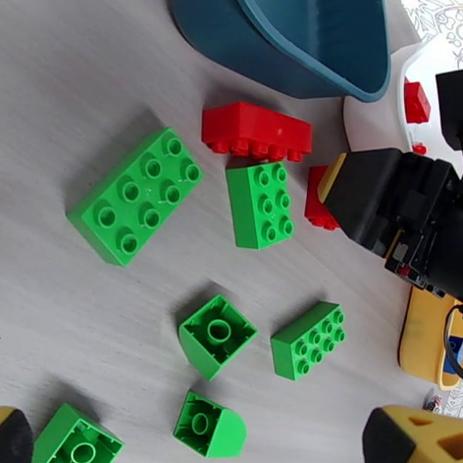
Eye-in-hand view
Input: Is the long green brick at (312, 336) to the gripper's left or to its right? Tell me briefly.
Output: right
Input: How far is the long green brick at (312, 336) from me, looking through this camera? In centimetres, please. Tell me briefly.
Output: Depth: 28 centimeters.
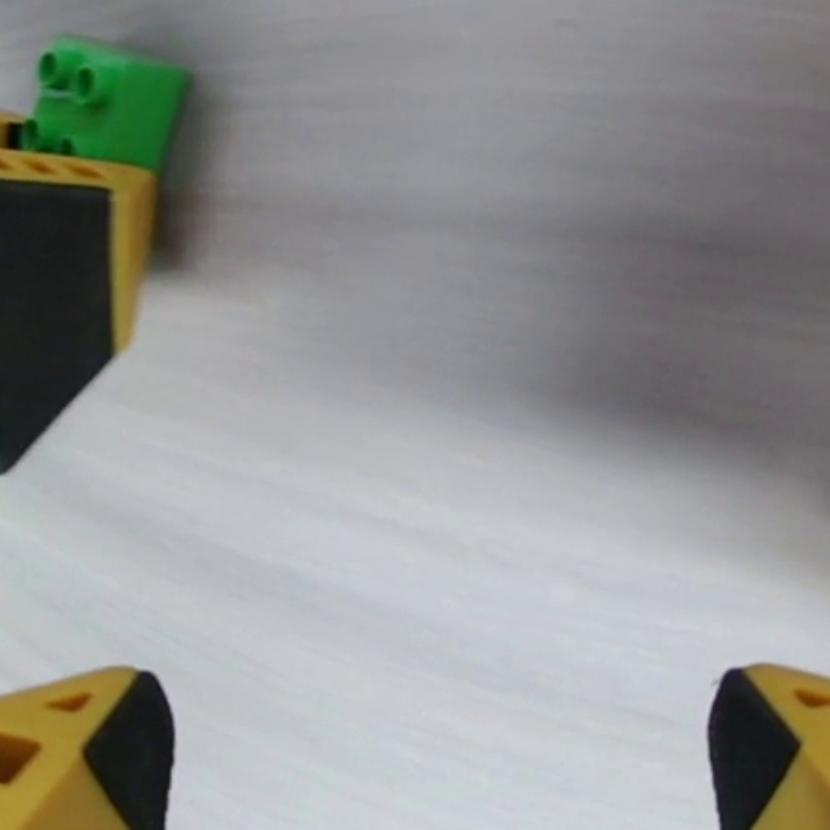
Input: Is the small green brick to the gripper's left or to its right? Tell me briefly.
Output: left
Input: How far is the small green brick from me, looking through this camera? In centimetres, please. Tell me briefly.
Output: Depth: 15 centimeters.
